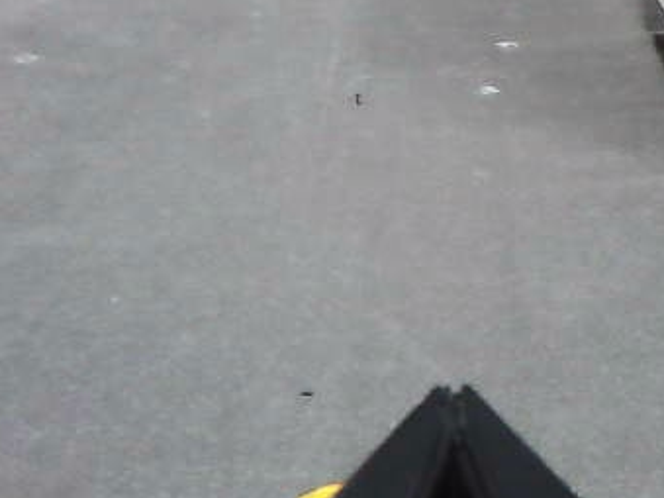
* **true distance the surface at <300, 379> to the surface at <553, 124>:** 23.1 cm
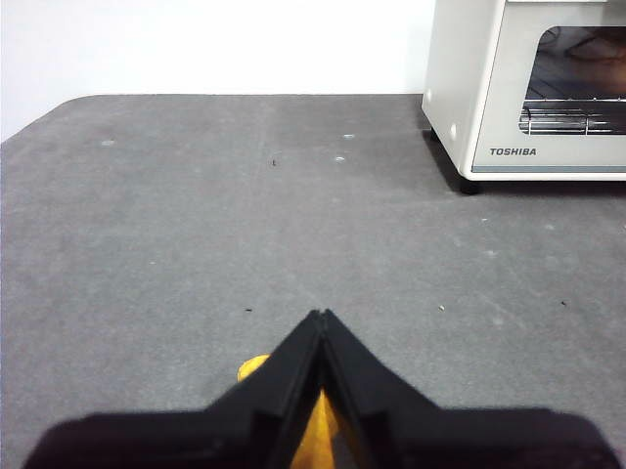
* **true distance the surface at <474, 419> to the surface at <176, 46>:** 74.8 cm
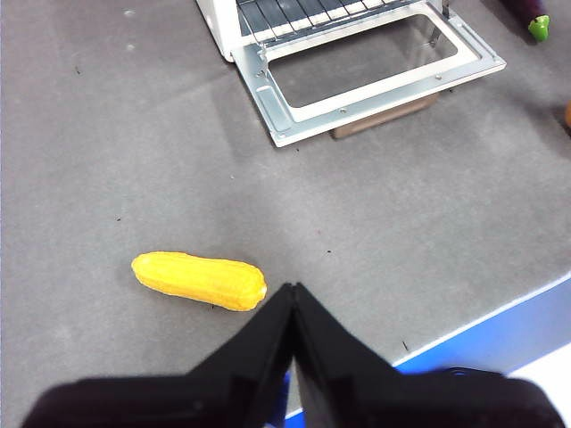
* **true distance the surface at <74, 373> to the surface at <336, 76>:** 45.3 cm
